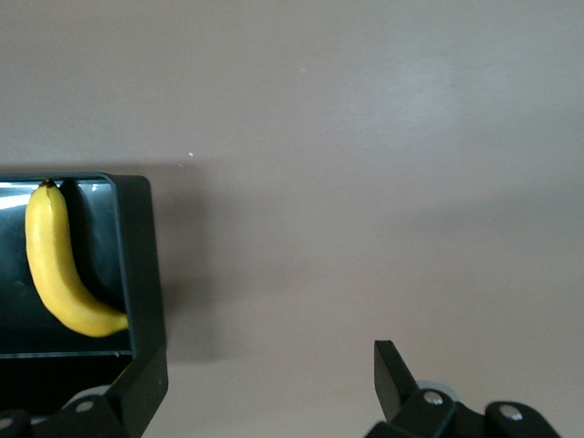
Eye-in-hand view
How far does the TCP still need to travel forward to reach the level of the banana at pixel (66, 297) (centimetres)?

About 21 centimetres.

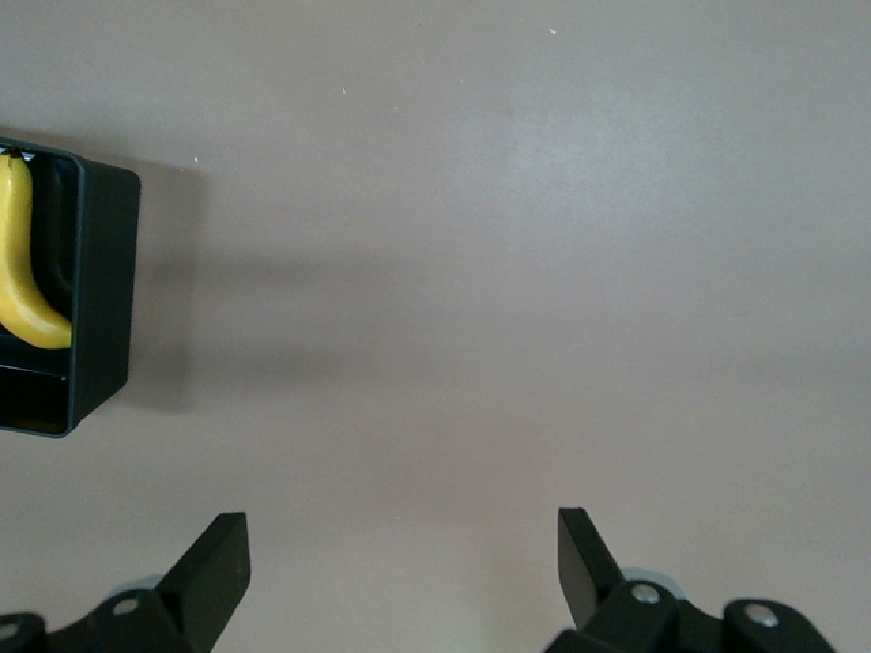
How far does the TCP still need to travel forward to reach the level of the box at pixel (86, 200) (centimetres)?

About 27 centimetres.

